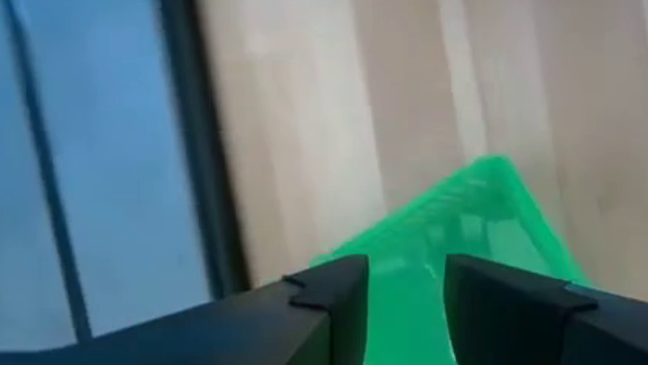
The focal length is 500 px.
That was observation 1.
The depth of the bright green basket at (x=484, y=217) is 240 millimeters.
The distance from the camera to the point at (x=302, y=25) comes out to 281 millimeters.
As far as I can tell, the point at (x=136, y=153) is 354 millimeters from the camera.
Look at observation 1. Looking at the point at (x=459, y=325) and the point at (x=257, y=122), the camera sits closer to the point at (x=459, y=325).
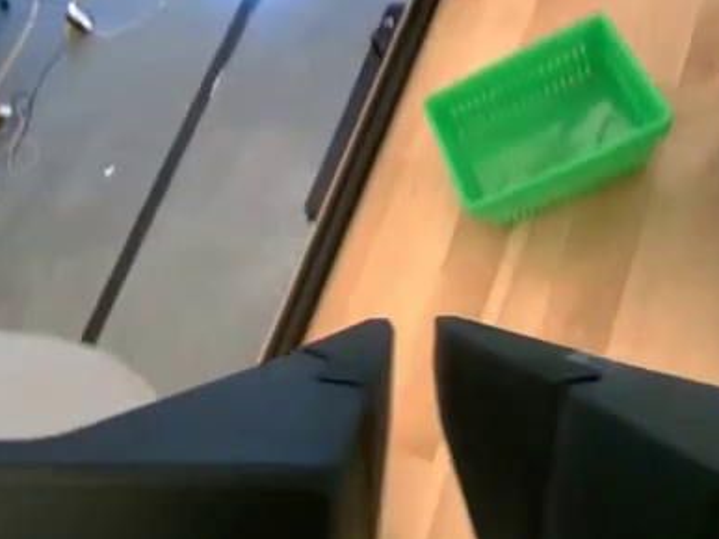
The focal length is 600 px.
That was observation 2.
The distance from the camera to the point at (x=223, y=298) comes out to 1927 millimeters.
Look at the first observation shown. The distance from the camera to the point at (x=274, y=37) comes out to 290 millimeters.
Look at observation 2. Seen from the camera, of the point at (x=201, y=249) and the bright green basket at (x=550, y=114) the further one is the point at (x=201, y=249).
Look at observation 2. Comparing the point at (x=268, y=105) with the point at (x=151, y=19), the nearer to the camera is the point at (x=268, y=105).
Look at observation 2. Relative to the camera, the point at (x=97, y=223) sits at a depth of 2326 millimeters.
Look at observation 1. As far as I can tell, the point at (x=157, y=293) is 354 millimeters from the camera.
